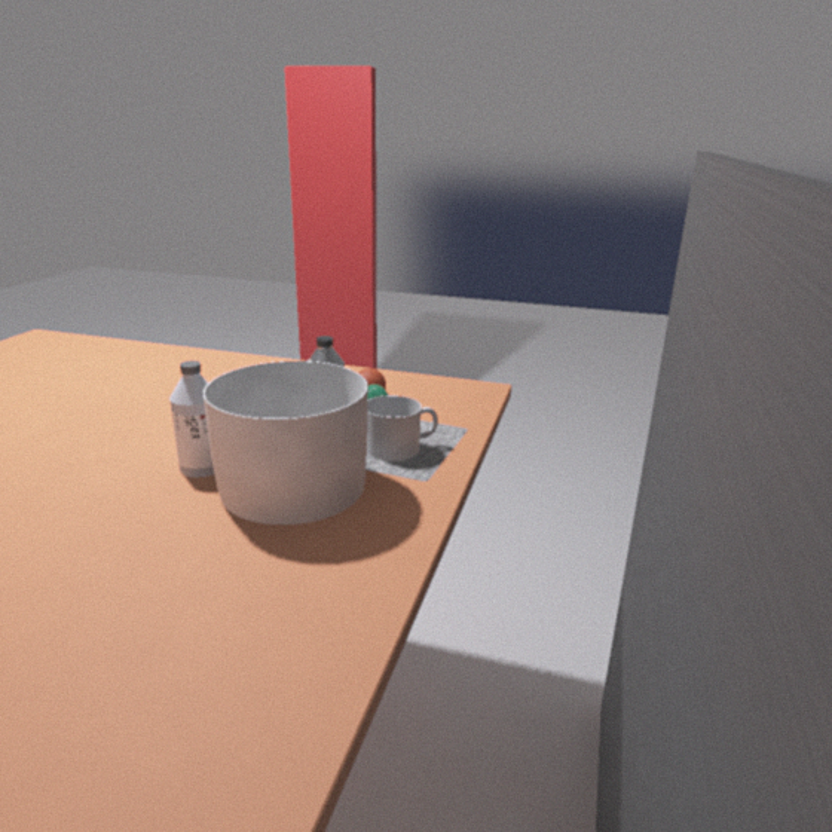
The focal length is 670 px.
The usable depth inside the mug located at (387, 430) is 73 millimetres.
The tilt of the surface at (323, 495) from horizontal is 86°.
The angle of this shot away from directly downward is 67°.
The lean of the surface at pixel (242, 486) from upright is 3°.
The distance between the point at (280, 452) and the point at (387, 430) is 242 millimetres.
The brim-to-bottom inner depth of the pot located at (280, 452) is 155 millimetres.
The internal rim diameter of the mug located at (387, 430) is 91 millimetres.
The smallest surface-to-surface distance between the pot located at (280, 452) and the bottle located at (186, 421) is 15 millimetres.
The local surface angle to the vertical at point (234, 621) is 90°.
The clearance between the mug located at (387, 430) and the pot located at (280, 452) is 36 millimetres.
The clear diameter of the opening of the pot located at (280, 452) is 222 millimetres.
